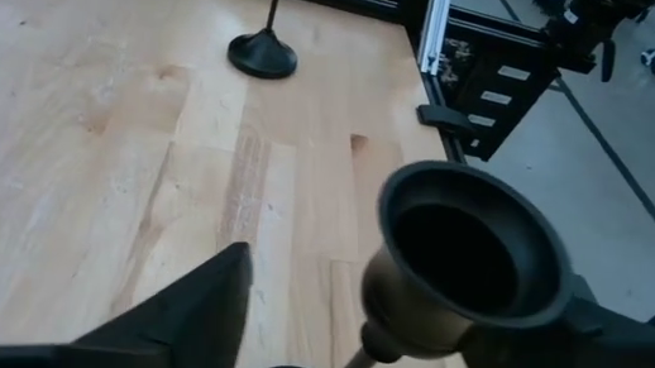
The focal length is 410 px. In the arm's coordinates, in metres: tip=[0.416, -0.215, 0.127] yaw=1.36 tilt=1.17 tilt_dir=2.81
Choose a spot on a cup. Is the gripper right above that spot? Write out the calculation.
Cup: pixel (551, 318)
Where the gripper would land: below the picture
Offset right in the picture ≈ 0.020 m
Offset up in the picture ≈ -0.035 m (measured in the arm's xy plane; from this camera angle, the point appears above the landing spot)
Picture right, in the arm's axes = (cos(yaw), sin(yaw)) = (cos(1.36), sin(1.36)) = (0.209, 0.978)
Picture up, in the arm's axes = (-sin(yaw), cos(yaw)) = (-0.978, 0.209)
Move = offset right × picture right + offset up × picture up = 0.020 × (0.209, 0.978) + (-0.035) × (-0.978, 0.209) = (0.038, 0.012) m
Goal = tip + move = (0.416, -0.215) + (0.038, 0.012) = (0.454, -0.203) m
Distance to move = √(0.038² + 0.012²) = 0.040 m
Lined up (within 0.02 m)? 0.040 ≥ 0.02, so no
